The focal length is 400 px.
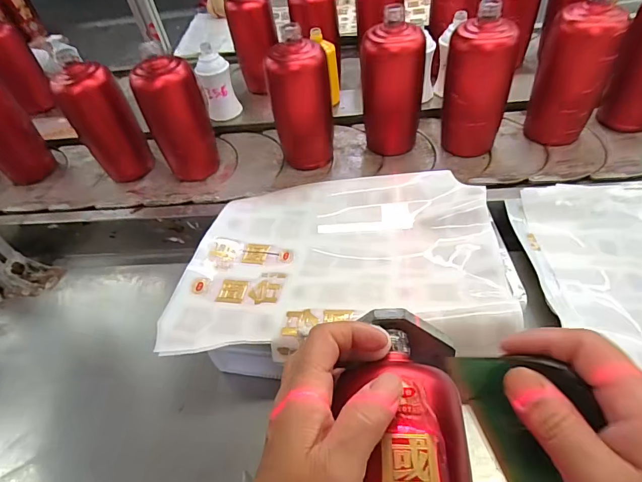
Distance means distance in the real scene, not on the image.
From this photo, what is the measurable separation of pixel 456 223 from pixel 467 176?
0.445ft

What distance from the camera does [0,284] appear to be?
51.5 cm

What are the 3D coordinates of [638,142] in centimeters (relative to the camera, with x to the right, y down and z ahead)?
(44.4, -13.8, 56.1)

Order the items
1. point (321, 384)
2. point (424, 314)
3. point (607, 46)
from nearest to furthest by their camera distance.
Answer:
point (321, 384), point (424, 314), point (607, 46)

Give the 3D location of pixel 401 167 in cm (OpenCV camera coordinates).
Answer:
(11.7, -10.7, 58.4)

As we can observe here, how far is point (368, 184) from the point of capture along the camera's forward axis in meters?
0.50

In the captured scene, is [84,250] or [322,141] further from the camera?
[84,250]

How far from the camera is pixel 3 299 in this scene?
523mm

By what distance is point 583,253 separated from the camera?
0.44 metres

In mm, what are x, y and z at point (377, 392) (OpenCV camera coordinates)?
(30, 80, 213)

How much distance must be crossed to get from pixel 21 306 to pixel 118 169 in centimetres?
23.3

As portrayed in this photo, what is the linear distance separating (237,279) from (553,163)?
448 millimetres

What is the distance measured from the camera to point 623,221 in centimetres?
46.4

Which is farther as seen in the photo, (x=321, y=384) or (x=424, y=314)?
(x=424, y=314)

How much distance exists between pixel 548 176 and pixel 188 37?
933 mm

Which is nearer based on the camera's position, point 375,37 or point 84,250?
point 375,37

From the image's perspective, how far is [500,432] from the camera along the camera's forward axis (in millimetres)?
217

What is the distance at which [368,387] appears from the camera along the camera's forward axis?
21.6cm

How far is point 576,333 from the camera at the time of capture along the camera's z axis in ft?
0.65

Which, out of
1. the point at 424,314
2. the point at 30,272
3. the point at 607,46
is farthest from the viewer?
the point at 30,272

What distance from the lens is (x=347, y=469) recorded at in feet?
0.61

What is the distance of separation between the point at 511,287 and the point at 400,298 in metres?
0.10

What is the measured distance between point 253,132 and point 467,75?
13.92 inches
